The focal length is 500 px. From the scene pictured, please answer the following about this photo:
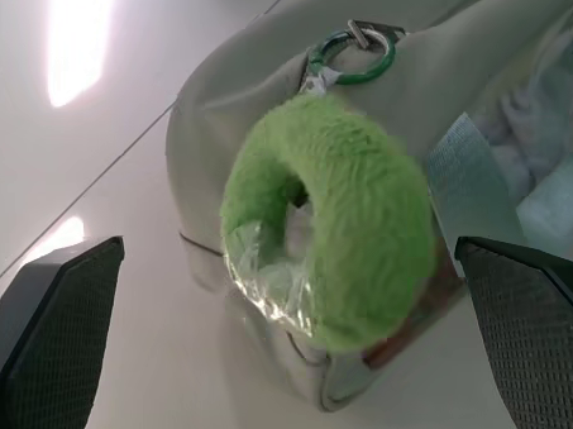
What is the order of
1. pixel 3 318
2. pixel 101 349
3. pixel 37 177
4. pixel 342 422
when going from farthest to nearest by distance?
pixel 37 177, pixel 342 422, pixel 101 349, pixel 3 318

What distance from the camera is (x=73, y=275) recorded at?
2.97 inches

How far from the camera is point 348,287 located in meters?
0.090

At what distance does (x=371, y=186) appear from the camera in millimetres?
91

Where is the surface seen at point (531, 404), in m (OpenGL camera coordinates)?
(0.038, -0.030, -0.081)

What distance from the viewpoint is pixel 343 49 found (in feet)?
0.463

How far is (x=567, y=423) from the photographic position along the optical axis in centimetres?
7.2

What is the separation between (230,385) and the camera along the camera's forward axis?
23.8cm

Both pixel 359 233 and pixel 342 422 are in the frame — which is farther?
pixel 342 422

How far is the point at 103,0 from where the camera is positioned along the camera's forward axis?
0.479m

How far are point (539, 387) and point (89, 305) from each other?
72 mm

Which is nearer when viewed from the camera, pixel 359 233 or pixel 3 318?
pixel 3 318

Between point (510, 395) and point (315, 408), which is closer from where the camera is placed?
point (510, 395)

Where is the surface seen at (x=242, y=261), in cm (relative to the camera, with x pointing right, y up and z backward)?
(-1.1, -1.1, -11.8)

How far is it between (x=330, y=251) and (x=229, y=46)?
0.106m

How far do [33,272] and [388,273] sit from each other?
0.197ft

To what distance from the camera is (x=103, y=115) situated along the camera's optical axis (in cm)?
37.2

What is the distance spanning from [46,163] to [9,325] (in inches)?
12.46

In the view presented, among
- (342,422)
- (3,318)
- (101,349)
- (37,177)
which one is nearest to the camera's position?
(3,318)

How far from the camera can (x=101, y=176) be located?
33.3 centimetres

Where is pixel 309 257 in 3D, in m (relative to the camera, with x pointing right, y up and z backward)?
(0.004, -0.008, -0.098)

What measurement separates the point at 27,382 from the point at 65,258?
0.024m
